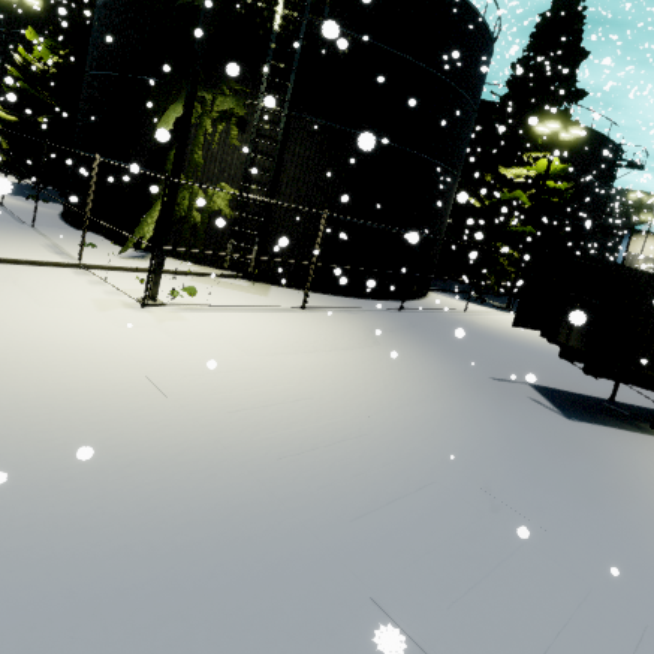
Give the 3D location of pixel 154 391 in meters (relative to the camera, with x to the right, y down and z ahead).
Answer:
(-2.70, 0.97, 8.00)

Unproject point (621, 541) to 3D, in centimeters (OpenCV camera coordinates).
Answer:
(412, 293, 678)

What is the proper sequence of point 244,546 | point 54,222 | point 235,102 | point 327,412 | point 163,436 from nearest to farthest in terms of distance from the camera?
point 244,546, point 163,436, point 327,412, point 235,102, point 54,222

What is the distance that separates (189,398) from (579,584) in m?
5.89

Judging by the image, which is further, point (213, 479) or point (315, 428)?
point (315, 428)

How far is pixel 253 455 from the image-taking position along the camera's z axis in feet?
22.4

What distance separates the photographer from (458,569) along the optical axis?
5.56m

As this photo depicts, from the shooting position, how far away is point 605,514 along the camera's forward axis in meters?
7.38

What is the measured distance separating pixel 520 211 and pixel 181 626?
28467 mm

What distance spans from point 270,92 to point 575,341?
1227 cm

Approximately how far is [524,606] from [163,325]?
856 cm

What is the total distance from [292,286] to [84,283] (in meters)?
7.13

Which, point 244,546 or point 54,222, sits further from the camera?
point 54,222

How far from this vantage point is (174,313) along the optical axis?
38.5ft

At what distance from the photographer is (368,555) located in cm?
546

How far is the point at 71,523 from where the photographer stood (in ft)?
16.6

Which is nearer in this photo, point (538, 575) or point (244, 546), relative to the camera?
point (244, 546)

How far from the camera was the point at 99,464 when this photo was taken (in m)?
5.99

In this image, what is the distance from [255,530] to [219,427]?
218 cm

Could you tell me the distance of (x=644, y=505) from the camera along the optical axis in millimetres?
7934

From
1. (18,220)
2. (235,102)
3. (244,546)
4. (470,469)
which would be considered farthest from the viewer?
(18,220)

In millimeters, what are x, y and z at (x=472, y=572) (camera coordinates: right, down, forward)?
(1628, 2673, 5558)

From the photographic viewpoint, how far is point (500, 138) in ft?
82.7
